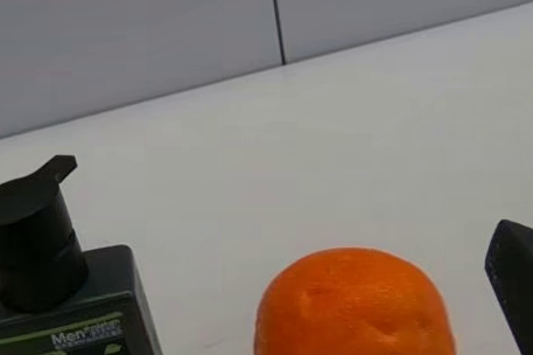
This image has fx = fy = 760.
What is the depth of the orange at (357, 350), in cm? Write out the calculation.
True size: about 7.2 cm
Opposite edges: (254, 350), (455, 350)
Apparent size = 455 - 254 = 201 px
Distance from the camera = focal length * true size / apparent size = 760 * 7.2 / 201 = 27.2 cm
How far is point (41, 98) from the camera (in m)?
0.640
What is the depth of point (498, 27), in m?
0.607
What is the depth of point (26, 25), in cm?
60.3
